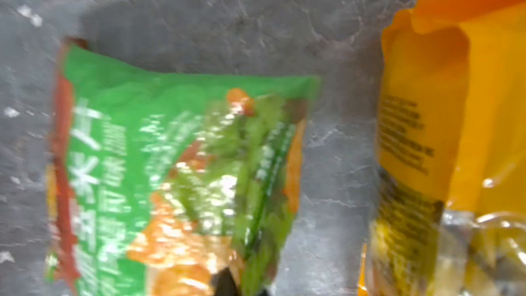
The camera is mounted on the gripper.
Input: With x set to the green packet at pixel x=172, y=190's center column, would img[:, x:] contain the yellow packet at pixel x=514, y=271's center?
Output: yes
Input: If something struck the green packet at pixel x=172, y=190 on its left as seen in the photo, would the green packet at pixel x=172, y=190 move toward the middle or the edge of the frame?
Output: the middle
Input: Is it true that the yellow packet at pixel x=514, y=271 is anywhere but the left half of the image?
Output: yes
